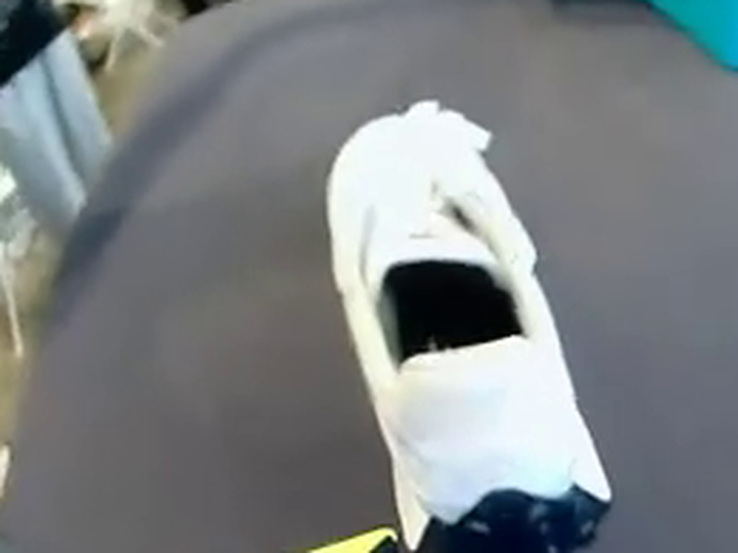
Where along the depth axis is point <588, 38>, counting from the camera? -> Around 0.533 m
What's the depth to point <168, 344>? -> Around 0.393 m
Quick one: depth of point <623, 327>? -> Around 0.294 m
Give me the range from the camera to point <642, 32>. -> Around 0.522 m
